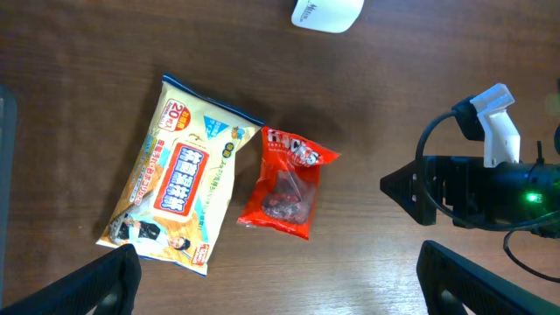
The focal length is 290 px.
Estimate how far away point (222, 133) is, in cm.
35.7
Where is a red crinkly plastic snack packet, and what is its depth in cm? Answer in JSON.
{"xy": [281, 205], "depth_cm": 36.1}
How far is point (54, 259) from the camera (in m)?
0.340
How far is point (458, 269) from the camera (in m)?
0.076
